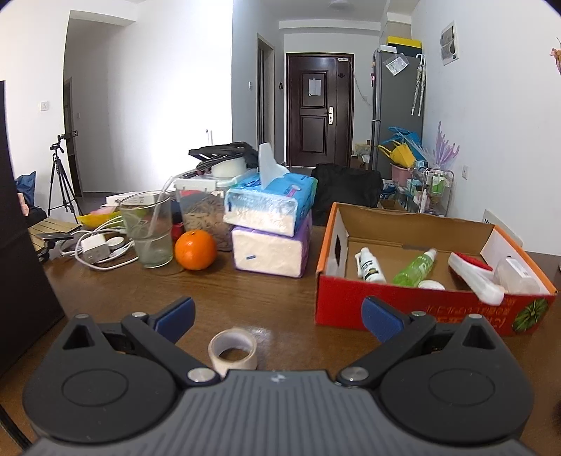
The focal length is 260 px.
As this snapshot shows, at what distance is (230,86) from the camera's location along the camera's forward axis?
7.412ft

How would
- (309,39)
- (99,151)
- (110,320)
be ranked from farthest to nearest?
(309,39)
(99,151)
(110,320)

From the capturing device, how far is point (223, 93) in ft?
7.53

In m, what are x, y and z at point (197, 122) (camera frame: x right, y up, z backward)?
(-0.860, 1.158, -2.477)

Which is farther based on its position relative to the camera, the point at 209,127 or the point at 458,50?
the point at 209,127

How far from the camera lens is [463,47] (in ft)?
3.75

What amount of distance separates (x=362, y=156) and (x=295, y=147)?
1.20 metres

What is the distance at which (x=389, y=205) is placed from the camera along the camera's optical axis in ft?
7.10

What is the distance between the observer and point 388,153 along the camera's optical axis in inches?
95.72

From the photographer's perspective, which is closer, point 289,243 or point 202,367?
point 202,367

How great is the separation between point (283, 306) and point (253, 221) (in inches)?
4.61

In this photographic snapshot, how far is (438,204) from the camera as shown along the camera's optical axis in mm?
1686

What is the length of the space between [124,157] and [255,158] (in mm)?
3292

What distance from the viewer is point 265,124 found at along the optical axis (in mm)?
3650

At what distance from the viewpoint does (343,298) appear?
0.25m

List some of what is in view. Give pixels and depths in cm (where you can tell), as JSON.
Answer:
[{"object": "dark panel", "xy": [25, 266]}, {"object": "clear bottle", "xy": [518, 277]}, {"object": "green bottle", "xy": [416, 266], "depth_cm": 32.7}, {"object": "red-topped white brush", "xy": [473, 272], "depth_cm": 23.2}, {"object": "straw", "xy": [157, 210], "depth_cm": 35.5}, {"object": "white spray bottle", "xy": [369, 265], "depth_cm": 33.9}]

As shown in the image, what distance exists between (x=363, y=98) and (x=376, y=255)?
430.2 cm

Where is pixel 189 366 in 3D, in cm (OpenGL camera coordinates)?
(-2.4, -3.6, -6.2)
